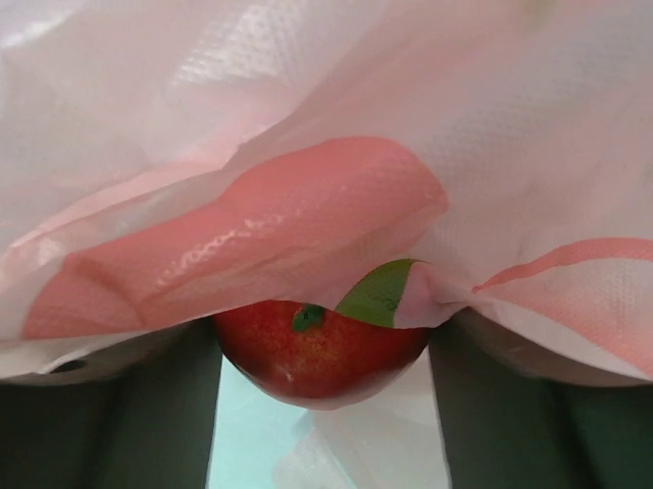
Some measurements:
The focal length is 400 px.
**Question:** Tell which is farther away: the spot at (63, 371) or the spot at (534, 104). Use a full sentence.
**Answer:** In this photo, of the spot at (63, 371) and the spot at (534, 104), the more distant one is the spot at (534, 104).

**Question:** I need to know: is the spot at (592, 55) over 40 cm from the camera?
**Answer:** nope

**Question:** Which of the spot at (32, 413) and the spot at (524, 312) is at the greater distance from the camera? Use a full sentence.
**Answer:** Of the spot at (32, 413) and the spot at (524, 312), the one sitting further away is the spot at (524, 312).

